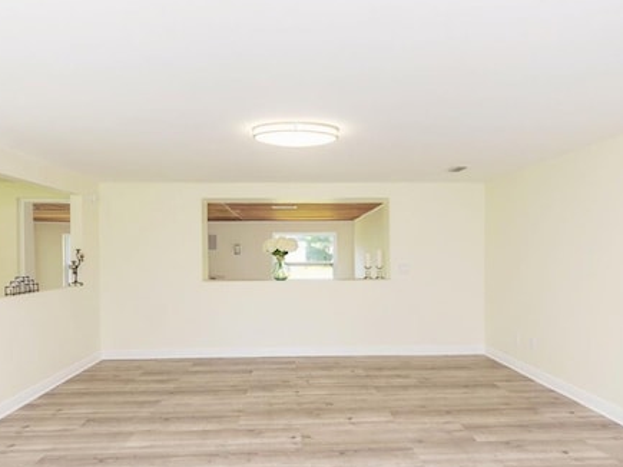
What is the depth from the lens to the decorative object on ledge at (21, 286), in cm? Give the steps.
Opposite edges: (3, 288), (38, 283)
Real size across the view ~ 32.5 cm
Apparent size = sqrt((38 - 3)**2 + (288 - 283)**2) = 35 px
Focal length ~ 460 px
Depth = focal length * real size / apparent size = 460 * 32.5 / 35 = 427.1 cm
